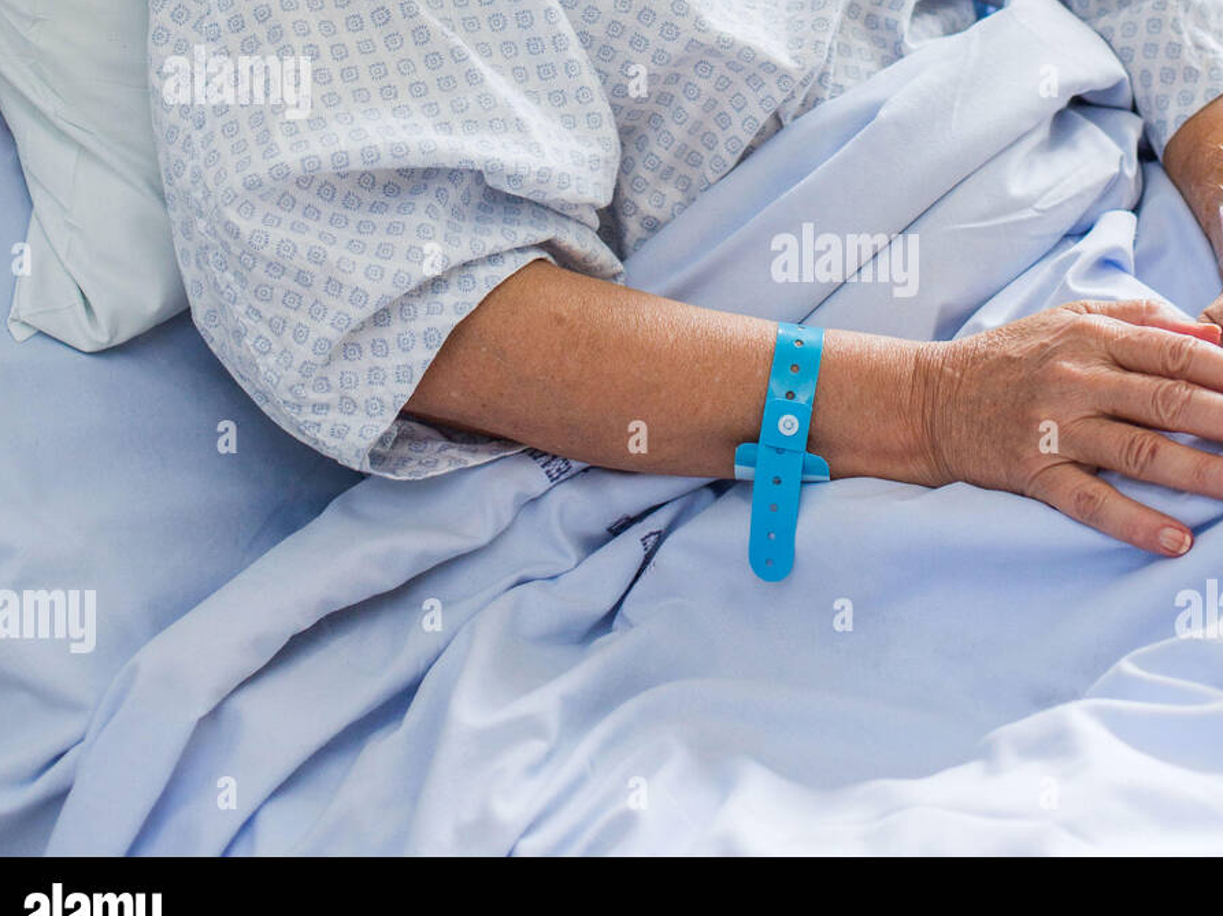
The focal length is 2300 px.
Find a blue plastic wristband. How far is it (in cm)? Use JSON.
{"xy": [784, 451], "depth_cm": 103.0}
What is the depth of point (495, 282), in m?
1.017
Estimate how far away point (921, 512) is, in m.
1.012
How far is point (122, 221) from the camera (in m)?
1.045
